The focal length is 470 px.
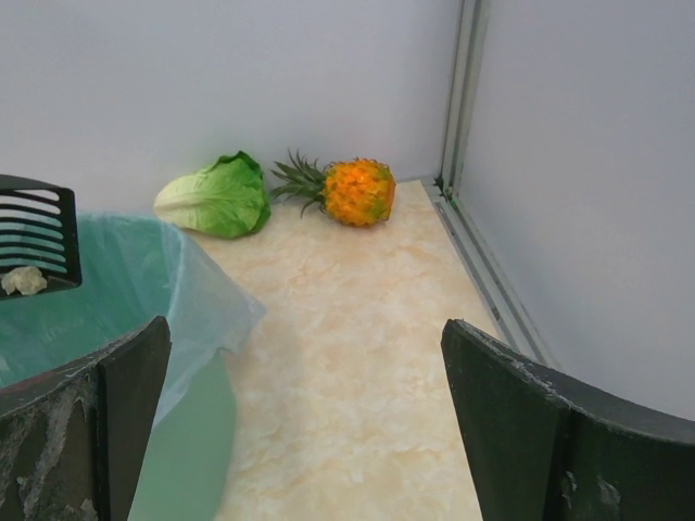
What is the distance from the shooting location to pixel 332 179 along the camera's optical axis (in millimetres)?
692

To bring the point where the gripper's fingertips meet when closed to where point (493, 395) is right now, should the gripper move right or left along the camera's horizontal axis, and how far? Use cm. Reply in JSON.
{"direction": "right", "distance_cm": 4.7}

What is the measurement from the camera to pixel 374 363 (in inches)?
22.67

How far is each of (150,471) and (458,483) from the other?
30.0cm

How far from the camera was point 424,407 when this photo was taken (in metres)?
0.535

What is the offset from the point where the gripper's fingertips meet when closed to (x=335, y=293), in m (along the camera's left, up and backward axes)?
(0.005, -0.024, -0.505)

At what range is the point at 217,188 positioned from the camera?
697 mm

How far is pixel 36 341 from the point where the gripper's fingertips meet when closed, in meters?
0.374

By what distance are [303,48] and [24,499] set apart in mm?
669

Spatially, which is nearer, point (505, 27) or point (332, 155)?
point (505, 27)

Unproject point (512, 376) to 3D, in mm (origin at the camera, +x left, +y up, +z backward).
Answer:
(-34, -24, -100)

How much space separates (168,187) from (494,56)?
1.659 ft

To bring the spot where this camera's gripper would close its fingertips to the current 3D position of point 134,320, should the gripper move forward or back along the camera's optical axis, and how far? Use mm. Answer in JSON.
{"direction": "forward", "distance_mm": 295}

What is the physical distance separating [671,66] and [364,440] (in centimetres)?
44.2

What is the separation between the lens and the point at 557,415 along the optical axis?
3.24 inches

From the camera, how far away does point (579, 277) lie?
0.557 m

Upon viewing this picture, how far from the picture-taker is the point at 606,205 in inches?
19.35

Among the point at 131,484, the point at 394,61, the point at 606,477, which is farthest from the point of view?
the point at 394,61

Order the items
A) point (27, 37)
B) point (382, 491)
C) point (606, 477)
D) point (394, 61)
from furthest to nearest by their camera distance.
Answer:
point (394, 61) > point (27, 37) > point (382, 491) > point (606, 477)

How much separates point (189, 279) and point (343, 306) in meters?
0.324

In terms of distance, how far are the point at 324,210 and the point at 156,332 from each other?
2.136 ft

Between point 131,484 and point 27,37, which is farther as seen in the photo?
point 27,37

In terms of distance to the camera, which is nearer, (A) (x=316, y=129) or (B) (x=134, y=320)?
(B) (x=134, y=320)

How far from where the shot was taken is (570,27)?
495mm

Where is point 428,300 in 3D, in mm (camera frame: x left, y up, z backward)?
(-108, -53, -641)

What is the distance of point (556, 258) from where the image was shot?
59.4 cm

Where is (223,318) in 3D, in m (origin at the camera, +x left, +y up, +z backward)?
(0.100, -0.047, -0.371)
